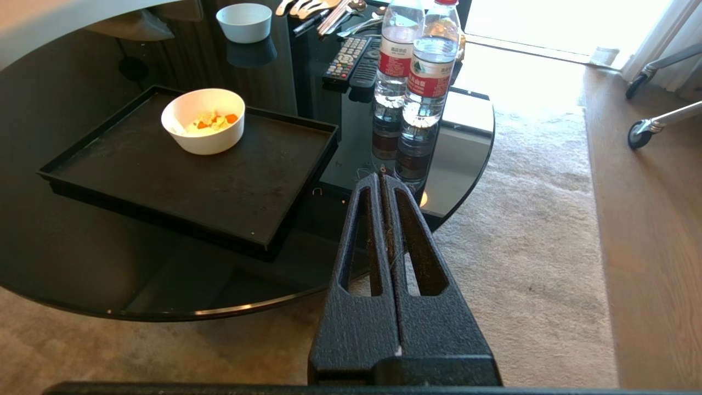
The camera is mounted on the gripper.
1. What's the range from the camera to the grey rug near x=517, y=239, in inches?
Maybe 39.2 inches.
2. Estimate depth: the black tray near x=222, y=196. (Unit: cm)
48.2 centimetres, roughly.
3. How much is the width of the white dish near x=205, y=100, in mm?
That'd be about 119 millimetres.
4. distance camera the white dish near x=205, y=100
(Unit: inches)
Maybe 22.4 inches.
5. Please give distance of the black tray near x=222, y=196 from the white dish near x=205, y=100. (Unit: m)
I'd say 0.189 metres.
